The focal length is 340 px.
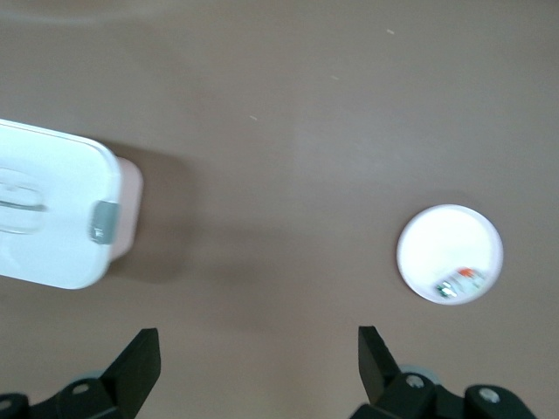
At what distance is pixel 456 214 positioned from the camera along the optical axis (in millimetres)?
620

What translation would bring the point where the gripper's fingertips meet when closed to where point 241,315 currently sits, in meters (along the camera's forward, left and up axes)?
(0.509, 0.069, -0.149)

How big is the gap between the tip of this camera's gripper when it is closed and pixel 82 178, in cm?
46.8

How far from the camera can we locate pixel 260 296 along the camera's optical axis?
66.8 centimetres

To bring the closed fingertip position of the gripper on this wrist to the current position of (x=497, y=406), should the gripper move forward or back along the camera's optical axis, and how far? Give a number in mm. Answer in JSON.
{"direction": "back", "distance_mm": 73}

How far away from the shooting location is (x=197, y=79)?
2.106 feet

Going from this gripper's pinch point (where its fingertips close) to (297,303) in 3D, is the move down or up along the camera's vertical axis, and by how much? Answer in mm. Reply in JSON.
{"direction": "down", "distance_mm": 122}

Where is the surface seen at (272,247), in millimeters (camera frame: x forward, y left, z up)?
(658, 17, -71)

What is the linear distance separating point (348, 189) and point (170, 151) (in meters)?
0.352

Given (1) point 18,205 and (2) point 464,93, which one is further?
(2) point 464,93

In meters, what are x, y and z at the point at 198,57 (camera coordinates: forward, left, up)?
(0.638, 0.157, 0.292)

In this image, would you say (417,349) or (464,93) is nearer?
(464,93)

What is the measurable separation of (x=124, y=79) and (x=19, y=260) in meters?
0.371

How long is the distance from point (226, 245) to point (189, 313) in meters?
0.161

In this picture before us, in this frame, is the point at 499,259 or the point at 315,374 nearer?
the point at 499,259

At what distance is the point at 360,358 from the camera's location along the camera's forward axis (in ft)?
0.513

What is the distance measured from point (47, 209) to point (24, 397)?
0.514 meters

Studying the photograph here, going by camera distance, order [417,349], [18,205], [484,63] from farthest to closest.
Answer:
1. [417,349]
2. [484,63]
3. [18,205]

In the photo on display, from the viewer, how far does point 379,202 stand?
63.8 centimetres

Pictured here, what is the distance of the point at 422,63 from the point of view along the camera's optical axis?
0.612m

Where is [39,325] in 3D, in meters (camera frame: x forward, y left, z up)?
(0.704, 0.509, -0.241)

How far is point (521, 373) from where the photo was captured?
0.644 metres

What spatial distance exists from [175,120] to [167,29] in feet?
0.562

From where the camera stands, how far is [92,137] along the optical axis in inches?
26.15

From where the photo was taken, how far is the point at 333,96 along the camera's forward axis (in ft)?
2.060

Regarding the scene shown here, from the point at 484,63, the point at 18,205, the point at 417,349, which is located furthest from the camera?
the point at 417,349

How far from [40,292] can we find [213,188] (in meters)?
0.430
